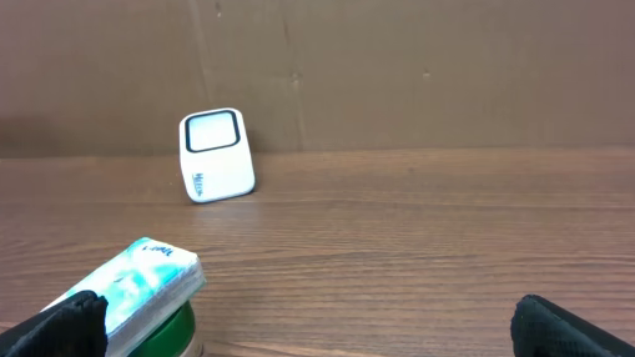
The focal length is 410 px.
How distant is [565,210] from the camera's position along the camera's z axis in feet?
1.43

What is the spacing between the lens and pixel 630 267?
0.35 m

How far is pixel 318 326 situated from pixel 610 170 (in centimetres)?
42.4

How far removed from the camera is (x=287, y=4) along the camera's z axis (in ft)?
1.85

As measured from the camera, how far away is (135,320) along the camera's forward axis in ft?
0.70

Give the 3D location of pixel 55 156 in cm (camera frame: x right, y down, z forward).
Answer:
(-51.0, -4.3, 78.4)

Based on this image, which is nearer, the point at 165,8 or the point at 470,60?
the point at 470,60

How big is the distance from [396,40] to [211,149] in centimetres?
29.3

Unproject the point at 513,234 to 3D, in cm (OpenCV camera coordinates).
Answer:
(19.9, 5.6, 41.0)

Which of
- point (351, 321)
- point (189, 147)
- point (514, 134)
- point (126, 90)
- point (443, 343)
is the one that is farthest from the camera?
point (126, 90)

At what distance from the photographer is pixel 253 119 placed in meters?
0.66

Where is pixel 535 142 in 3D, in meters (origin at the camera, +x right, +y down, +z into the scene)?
(0.318, -0.052, 0.583)

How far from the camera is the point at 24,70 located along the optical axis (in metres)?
0.71

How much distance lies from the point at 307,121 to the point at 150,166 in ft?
0.90

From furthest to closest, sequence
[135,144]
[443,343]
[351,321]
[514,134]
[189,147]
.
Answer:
[135,144] > [514,134] > [189,147] > [351,321] > [443,343]

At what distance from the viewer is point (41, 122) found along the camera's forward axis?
754 millimetres

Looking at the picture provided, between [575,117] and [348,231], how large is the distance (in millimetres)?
372

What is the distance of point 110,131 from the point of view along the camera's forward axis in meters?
0.73

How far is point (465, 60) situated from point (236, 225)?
0.38m

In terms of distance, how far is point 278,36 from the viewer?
0.59 m

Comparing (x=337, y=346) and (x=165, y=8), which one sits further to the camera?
(x=165, y=8)

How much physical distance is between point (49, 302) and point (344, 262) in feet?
0.95

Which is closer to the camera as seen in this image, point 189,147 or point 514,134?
point 189,147
